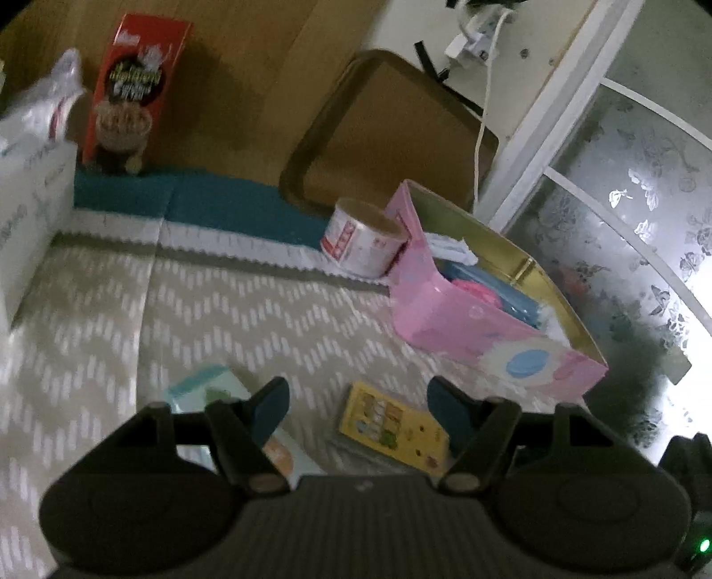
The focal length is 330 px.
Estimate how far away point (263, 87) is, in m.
0.37
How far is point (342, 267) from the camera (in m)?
0.34
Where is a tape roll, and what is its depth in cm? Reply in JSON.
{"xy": [362, 240], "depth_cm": 31.8}
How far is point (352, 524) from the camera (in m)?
0.05
